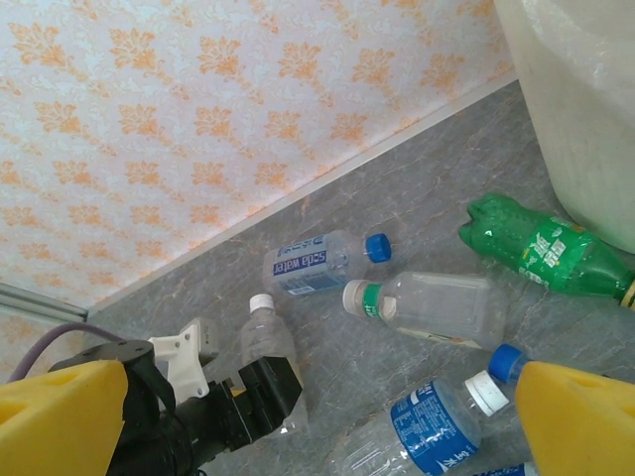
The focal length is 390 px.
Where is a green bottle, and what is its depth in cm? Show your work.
Position in the image: (541, 253)
Edge pixels: (541, 282), (566, 221)
Apparent span = sqrt((566 - 541)**2 + (282 - 221)**2) = 66 px
Actual span ~ 5.6 cm
Distance = focal length * actual span / apparent span = 390 * 5.6 / 66 = 33.1 cm
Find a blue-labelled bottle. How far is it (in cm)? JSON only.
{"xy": [427, 436], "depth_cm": 30.4}
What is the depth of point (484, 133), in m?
0.474
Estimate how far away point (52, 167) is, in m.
0.539
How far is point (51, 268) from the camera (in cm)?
71.7
